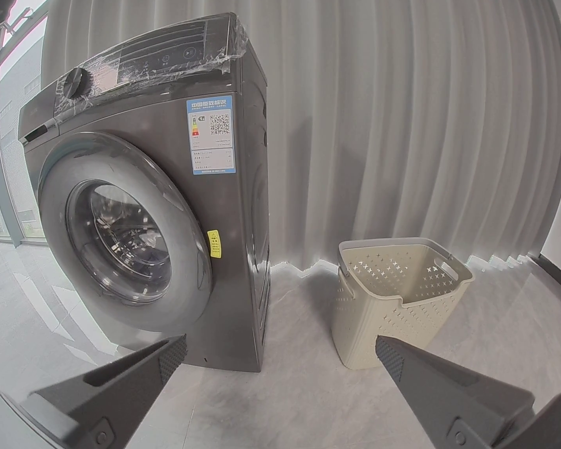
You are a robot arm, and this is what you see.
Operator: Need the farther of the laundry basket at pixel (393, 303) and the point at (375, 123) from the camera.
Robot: point at (375, 123)
